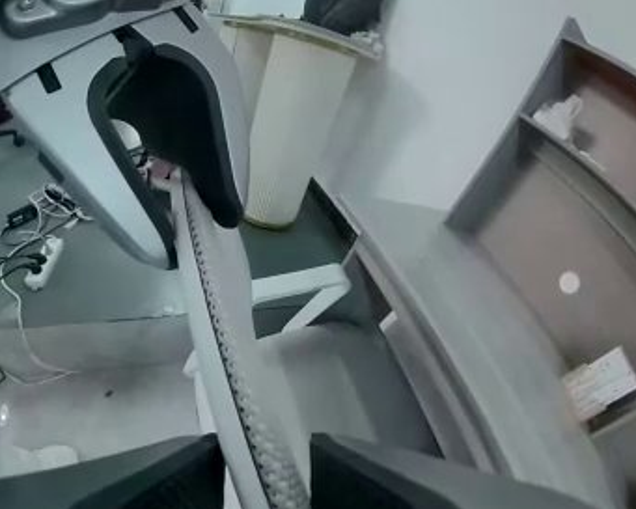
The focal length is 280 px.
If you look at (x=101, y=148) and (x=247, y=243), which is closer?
(x=101, y=148)

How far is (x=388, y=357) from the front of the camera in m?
0.88

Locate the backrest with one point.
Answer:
(228, 362)

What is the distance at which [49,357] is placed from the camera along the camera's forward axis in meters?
0.58

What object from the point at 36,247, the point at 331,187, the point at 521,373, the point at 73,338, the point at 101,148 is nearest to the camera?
the point at 101,148

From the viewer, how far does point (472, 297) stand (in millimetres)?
554

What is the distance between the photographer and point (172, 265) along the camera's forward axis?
109 mm

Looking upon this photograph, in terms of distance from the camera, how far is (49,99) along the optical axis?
0.07 meters

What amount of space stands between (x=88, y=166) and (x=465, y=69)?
1.07m

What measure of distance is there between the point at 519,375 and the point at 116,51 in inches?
24.92

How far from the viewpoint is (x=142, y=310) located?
27.26 inches

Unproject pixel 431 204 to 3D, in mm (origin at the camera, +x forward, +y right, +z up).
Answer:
(969, 392, 177)

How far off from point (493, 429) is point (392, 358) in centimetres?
56.4

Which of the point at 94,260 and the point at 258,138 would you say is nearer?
the point at 94,260

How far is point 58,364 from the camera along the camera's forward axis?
2.016 ft

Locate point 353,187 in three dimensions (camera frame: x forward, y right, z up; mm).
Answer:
(1297, 163, 305)

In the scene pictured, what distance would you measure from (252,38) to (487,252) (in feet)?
4.41

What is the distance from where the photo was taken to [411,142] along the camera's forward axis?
102.3cm
